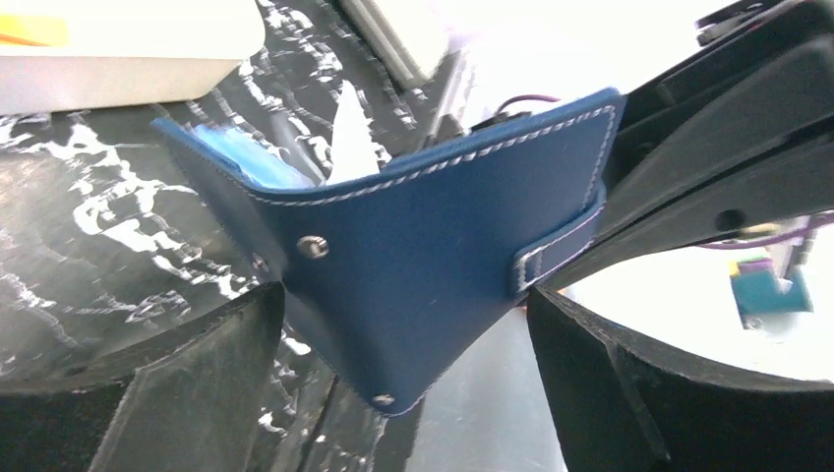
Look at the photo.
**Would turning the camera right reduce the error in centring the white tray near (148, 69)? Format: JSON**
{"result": "no"}

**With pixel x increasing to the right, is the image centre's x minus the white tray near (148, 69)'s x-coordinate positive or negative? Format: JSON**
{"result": "positive"}

